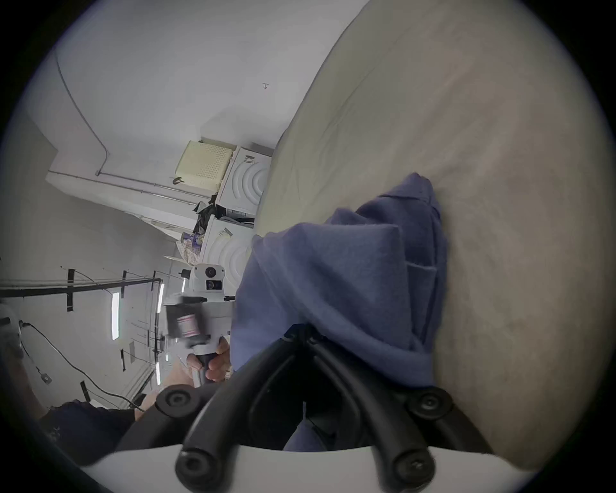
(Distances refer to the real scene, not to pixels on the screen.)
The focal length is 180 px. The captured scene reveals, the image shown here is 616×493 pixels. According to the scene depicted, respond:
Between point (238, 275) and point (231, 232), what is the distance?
0.310 meters

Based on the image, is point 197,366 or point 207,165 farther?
point 207,165

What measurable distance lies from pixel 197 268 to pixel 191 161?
1.572 m

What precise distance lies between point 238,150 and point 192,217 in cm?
108.0

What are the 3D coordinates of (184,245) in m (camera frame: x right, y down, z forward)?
(-0.960, -0.010, 1.213)

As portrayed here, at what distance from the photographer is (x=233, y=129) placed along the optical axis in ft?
4.140

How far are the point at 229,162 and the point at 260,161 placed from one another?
0.302m

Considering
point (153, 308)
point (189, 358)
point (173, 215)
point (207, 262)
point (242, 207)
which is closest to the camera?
point (189, 358)

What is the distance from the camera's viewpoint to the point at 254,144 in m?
1.442

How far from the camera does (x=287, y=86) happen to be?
0.829 metres

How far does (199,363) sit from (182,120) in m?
1.842

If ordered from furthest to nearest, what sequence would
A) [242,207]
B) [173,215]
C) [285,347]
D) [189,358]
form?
[173,215] → [242,207] → [189,358] → [285,347]

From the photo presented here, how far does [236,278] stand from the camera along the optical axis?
3.920 ft

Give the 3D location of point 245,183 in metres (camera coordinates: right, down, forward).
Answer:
(-0.482, -0.494, 1.305)

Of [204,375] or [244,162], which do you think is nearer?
[204,375]

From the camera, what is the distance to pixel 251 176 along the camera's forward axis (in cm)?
133.1

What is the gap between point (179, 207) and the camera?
182.7 cm

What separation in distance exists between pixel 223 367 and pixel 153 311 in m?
6.048

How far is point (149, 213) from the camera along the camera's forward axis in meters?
1.944

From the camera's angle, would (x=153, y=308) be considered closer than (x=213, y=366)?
No

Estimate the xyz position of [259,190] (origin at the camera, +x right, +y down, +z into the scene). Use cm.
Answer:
(-37.6, -44.0, 134.0)

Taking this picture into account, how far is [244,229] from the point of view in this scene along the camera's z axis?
126.0 centimetres

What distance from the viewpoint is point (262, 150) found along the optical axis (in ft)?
4.980
